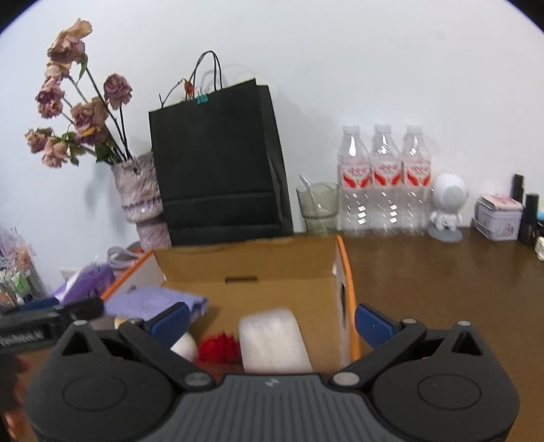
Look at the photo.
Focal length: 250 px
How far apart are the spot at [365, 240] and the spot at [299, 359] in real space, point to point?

Close to 0.34 metres.

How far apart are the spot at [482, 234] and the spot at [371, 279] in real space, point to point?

Close to 0.33 metres.

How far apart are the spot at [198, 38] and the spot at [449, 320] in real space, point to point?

Close to 0.72 metres.

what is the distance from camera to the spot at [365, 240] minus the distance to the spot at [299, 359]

I'd say 0.27 metres.

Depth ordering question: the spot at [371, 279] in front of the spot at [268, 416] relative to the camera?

no

